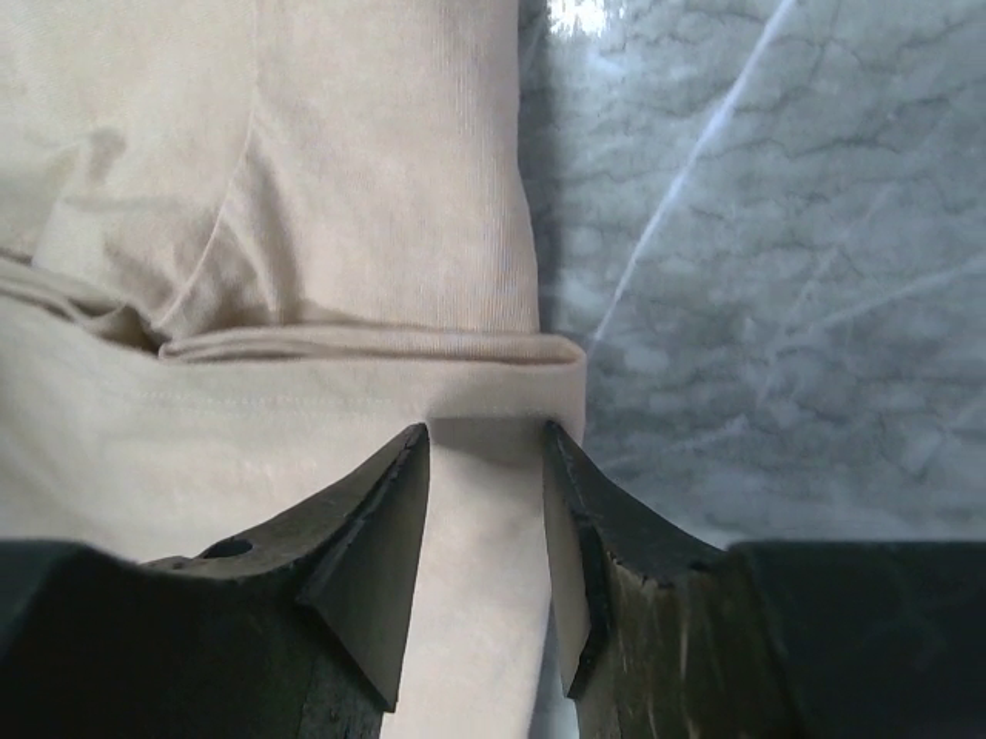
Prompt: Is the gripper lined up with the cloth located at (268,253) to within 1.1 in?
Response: No

